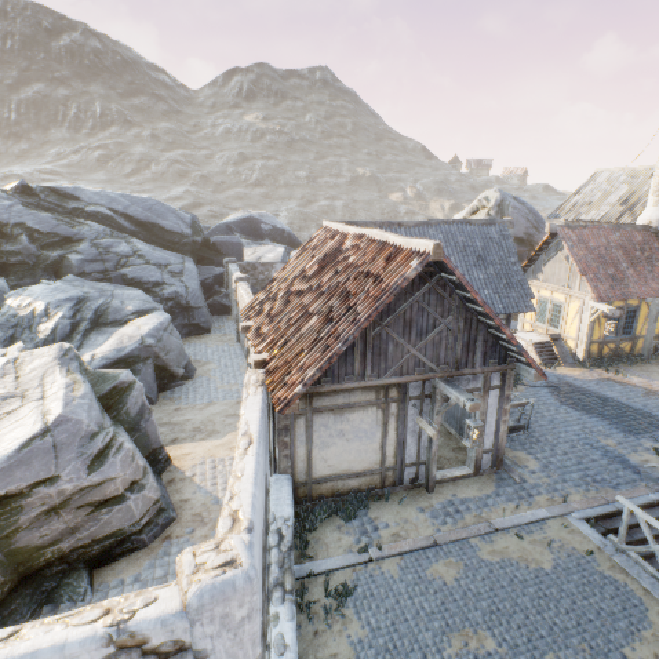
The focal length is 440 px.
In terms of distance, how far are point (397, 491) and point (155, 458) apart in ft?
20.2

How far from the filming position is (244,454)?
7.03m

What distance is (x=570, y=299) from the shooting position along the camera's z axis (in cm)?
1920

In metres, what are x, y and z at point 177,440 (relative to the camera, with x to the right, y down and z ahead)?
(-4.40, 3.20, 12.99)

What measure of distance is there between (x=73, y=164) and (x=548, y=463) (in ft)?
251

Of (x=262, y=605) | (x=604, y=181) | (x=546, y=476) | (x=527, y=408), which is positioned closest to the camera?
(x=262, y=605)

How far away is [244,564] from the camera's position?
4570 mm

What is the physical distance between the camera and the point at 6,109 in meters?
73.5

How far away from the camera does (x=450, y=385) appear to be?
948 cm

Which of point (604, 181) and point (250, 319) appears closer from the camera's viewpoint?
point (250, 319)

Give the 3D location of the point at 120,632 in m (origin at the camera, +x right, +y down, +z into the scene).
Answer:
(-1.91, 2.77, 4.17)

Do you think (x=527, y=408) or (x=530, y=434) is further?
(x=527, y=408)

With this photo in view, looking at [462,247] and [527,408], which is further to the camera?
[462,247]

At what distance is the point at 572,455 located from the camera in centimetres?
1229

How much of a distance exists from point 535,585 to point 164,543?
7243 millimetres

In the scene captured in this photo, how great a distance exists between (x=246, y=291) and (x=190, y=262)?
7253mm

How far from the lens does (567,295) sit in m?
19.3

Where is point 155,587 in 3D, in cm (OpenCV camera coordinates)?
(-176, 261, 459)

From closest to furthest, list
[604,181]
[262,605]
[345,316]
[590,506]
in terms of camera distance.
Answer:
[262,605] → [345,316] → [590,506] → [604,181]

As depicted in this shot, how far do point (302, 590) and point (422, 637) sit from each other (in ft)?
6.92

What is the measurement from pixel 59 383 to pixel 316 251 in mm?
7729

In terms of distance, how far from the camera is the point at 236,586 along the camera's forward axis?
14.5ft

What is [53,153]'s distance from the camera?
7015 cm
